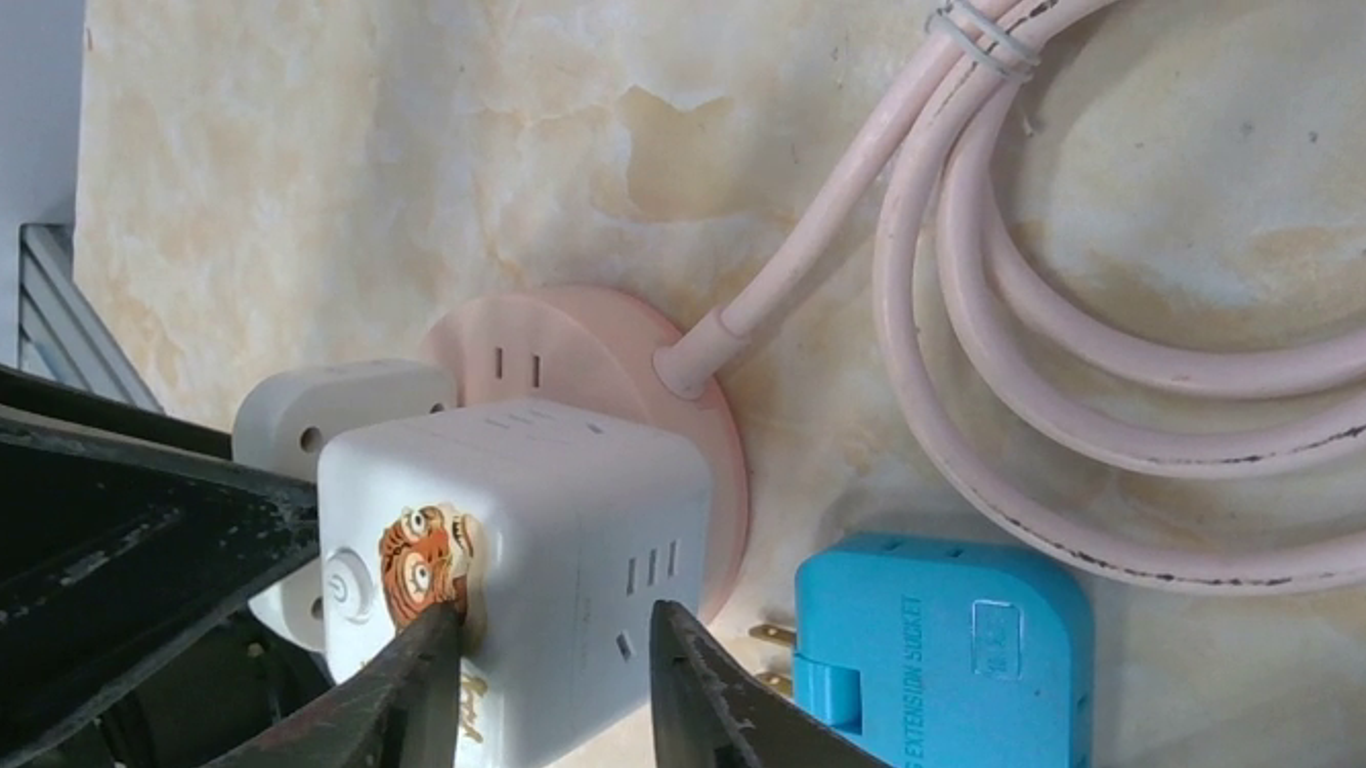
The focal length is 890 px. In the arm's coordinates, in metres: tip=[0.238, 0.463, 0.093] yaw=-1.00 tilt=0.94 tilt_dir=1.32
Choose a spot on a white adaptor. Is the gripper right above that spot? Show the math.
White adaptor: pixel (513, 508)
Going straight down, the gripper lands at: (558, 617)
Gap right in the picture ≈ -0.003 m
Gap up in the picture ≈ 0.020 m
Picture right, in the arm's axes = (cos(yaw), sin(yaw)) = (cos(-1.00), sin(-1.00)) = (0.540, -0.841)
Picture up, in the arm's axes = (-sin(yaw), cos(yaw)) = (0.841, 0.540)
Move = gap right × picture right + gap up × picture up = -0.003 × (0.540, -0.841) + 0.020 × (0.841, 0.540) = (0.015, 0.013) m
Goal = tip + move = (0.238, 0.463) + (0.015, 0.013) = (0.253, 0.476) m
Distance to move = √(0.015² + 0.013²) = 0.01985 m
Lined up (within 0.02 m)? 0.01985 < 0.02, so yes
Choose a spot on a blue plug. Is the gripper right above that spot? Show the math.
Blue plug: pixel (947, 627)
Going straight down, the gripper lands at: (558, 617)
Gap right in the picture ≈ 0.043 m
Gap up in the picture ≈ -0.006 m
Picture right, in the arm's axes = (cos(yaw), sin(yaw)) = (cos(-1.00), sin(-1.00)) = (0.540, -0.841)
Picture up, in the arm's axes = (-sin(yaw), cos(yaw)) = (0.841, 0.540)
Move = gap right × picture right + gap up × picture up = 0.043 × (0.540, -0.841) + (-0.006) × (0.841, 0.540) = (0.018, -0.039) m
Goal = tip + move = (0.238, 0.463) + (0.018, -0.039) = (0.256, 0.424) m
Distance to move = √(0.018² + (-0.039)²) = 0.043 m
Lined up (within 0.02 m)? 0.043 ≥ 0.02, so no
